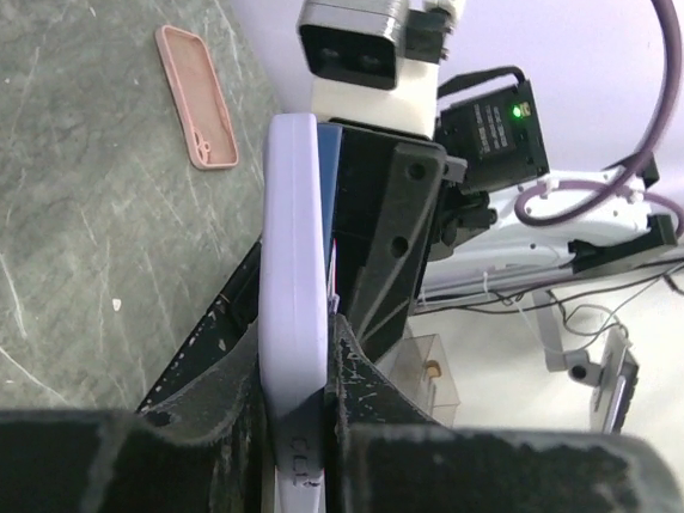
[INFO] depth offset pixel 60,281 relative to pixel 530,177 (centimeters): 7.3
[INFO] pixel 194,156 depth value (centimeters): 53.0
[INFO] range pixel 60,281 to pixel 489,140 (centimeters): 31.0
